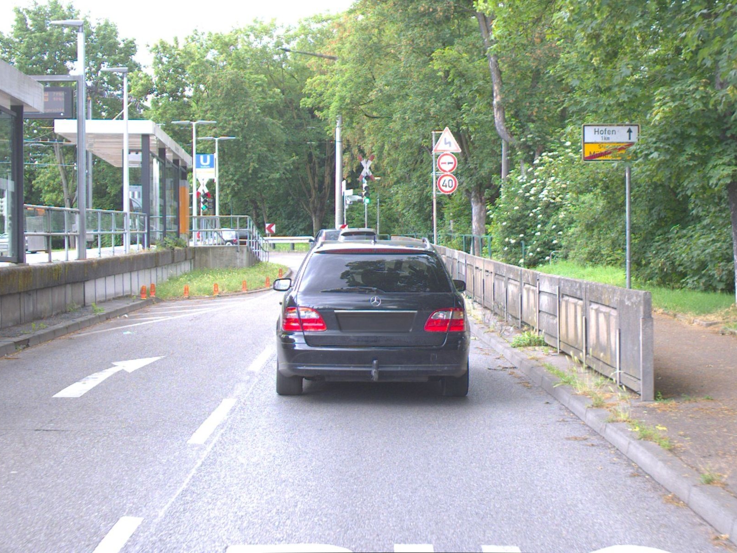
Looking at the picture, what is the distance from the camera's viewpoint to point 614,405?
12939 mm

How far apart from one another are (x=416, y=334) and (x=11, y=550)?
6032mm

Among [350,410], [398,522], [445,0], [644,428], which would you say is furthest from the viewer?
[445,0]

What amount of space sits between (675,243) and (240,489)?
2191 cm

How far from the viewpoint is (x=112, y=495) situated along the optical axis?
30.4ft

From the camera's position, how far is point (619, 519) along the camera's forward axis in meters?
8.71

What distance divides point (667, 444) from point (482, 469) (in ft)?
4.29

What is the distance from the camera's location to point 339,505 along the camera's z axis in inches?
359

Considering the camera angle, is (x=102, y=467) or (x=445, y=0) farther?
(x=445, y=0)

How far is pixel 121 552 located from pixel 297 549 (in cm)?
87

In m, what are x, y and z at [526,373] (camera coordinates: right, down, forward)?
(1.79, 1.08, 17.82)

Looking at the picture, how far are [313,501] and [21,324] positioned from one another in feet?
43.2

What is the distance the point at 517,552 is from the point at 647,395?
5.92 metres

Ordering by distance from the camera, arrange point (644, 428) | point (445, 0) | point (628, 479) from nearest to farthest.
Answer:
point (628, 479)
point (644, 428)
point (445, 0)

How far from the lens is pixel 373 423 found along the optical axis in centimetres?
1288

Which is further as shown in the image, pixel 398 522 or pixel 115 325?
pixel 115 325

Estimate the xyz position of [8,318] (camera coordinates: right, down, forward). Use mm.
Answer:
(-4746, 543, 20853)

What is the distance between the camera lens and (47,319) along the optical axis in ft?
76.9

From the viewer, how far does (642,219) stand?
33736 millimetres

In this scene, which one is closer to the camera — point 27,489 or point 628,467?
point 27,489

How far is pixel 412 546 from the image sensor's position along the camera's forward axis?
7.98 metres

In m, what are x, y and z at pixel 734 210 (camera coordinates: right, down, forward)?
(5.92, -1.06, 25.45)

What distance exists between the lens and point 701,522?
335 inches
